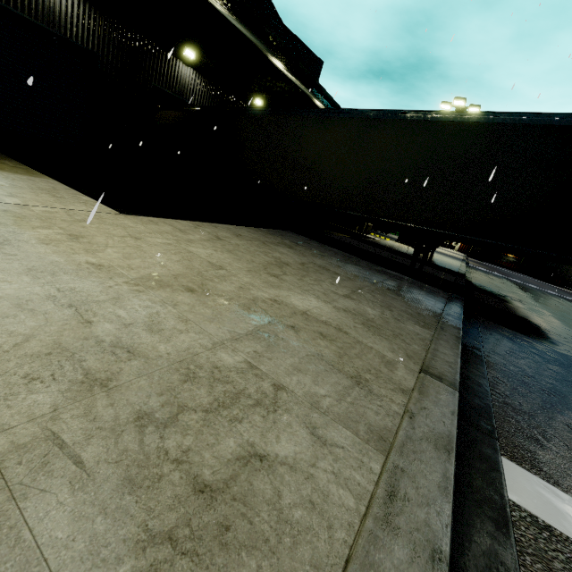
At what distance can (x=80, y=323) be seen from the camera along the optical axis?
6.04ft

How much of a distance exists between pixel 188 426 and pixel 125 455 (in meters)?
0.28

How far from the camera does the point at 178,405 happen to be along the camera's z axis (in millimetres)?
1464

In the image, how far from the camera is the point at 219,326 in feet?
7.62

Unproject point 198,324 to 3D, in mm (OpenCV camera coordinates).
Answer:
(-687, 306, 2254)

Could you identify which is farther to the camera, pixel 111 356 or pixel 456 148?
pixel 456 148

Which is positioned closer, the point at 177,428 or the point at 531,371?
the point at 177,428

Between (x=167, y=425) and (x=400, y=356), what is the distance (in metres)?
2.25

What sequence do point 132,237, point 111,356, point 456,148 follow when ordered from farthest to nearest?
point 456,148 → point 132,237 → point 111,356

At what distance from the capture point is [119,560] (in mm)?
860

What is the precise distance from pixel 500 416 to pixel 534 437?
0.28m

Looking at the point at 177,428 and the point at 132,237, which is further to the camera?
the point at 132,237

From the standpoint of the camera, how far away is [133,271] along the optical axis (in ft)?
9.32

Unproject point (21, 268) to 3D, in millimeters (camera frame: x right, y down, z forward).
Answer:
(-2094, -138, 2260)

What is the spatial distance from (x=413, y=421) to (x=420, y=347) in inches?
59.0

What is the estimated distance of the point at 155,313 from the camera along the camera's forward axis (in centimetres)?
222

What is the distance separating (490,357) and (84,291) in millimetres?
5289

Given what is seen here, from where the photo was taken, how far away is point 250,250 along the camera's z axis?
5.16m

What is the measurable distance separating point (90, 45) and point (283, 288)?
1265 cm

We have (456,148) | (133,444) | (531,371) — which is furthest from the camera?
(456,148)

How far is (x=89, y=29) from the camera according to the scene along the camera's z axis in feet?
32.5

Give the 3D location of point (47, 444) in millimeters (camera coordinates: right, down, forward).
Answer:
(-921, 613, 1105)

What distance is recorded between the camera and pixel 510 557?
4.71 ft
